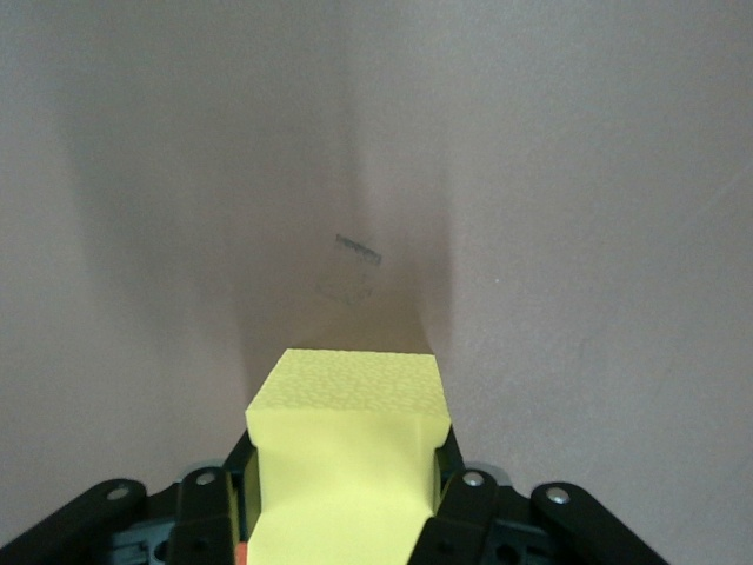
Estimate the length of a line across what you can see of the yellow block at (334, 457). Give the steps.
Physical size ≈ 5.1 cm
Endpoints: (258, 457), (434, 457)
Apparent size = 434 - 258 = 176 px
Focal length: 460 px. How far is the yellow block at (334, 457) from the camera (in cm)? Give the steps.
Depth = focal length · physical size / apparent size = 460 · 5.1 / 176 = 13.3 cm
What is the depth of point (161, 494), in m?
0.12
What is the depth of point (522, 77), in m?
0.17
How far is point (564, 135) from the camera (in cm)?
17.0
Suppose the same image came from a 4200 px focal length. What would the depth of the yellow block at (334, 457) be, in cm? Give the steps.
Depth = focal length · physical size / apparent size = 4200 · 5.1 / 176 = 121.7 cm
